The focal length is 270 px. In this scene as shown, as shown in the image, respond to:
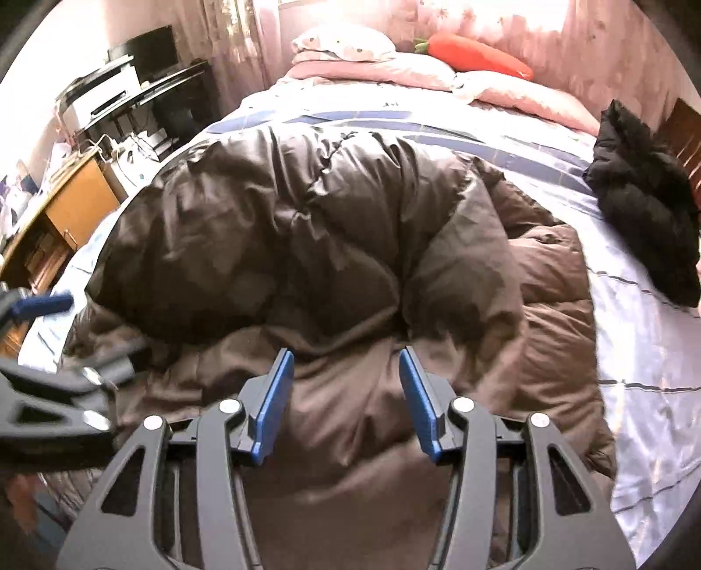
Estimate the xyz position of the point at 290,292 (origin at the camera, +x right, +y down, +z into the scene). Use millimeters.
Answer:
(-31, 3, 150)

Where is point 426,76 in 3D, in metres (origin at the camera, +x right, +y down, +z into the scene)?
(0.286, -0.756, 0.723)

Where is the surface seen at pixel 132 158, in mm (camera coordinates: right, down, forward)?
(-1094, -650, 930)

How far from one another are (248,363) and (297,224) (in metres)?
0.08

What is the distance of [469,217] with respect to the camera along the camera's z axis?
157mm

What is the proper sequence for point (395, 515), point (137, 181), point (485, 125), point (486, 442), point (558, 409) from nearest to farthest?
1. point (486, 442)
2. point (395, 515)
3. point (558, 409)
4. point (485, 125)
5. point (137, 181)

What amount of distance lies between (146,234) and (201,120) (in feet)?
5.69

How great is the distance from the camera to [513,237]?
0.22m

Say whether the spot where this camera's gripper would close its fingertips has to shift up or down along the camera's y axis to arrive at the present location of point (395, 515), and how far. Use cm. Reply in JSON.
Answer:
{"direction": "down", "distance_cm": 9.1}

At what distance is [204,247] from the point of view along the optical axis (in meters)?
0.13

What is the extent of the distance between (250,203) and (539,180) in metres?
0.51

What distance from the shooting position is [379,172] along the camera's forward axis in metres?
0.16

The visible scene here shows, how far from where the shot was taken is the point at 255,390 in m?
0.09

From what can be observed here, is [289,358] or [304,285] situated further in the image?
[304,285]

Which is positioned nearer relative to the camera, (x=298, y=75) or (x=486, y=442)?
(x=486, y=442)

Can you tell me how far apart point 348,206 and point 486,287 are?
0.312ft

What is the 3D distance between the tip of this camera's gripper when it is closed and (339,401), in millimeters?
24

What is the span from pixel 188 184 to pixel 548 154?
2.252 feet

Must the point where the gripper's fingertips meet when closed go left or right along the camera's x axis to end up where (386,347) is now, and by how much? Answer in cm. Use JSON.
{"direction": "right", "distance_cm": 2.2}

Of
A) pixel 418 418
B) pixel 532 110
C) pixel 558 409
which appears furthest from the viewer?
pixel 532 110

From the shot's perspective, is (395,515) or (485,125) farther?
(485,125)

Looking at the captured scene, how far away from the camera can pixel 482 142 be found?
455 millimetres

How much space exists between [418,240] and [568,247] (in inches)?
6.47

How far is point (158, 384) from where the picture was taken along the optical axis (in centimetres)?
11.5

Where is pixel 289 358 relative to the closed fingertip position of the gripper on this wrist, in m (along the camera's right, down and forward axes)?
(-0.026, -0.006, -0.018)

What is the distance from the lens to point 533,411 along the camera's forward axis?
0.462ft

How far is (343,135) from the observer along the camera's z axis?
17.4 cm
